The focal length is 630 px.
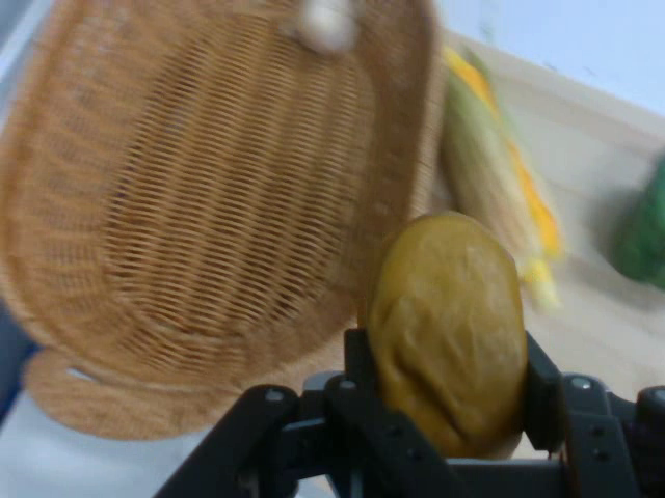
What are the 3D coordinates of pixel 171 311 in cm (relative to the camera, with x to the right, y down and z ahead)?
(-10.3, 4.1, 40.2)

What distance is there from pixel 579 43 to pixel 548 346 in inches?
9.61

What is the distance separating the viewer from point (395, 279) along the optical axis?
0.16m

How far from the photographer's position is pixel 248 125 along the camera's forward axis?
0.45m

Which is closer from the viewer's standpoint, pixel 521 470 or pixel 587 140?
pixel 521 470

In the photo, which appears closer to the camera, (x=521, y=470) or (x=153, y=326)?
(x=521, y=470)

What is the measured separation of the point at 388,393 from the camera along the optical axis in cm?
15.1

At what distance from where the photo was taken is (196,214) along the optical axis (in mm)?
427

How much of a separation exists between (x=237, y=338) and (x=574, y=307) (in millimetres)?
217

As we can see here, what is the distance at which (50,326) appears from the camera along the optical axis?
371 millimetres

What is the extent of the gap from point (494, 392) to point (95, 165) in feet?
1.19

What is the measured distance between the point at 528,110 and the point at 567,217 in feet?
0.29

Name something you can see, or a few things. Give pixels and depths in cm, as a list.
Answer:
- potato (450, 330): 15.1 cm
- basket (208, 208): 42.8 cm
- pale garlic bulb (323, 22): 46.5 cm

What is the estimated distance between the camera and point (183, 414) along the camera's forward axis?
35.2cm

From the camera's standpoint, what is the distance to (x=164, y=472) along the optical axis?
37.4 centimetres

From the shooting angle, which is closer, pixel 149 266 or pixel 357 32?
pixel 149 266

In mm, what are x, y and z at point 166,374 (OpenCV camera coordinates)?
(-98, 74, 372)

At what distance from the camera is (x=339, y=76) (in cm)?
46.1
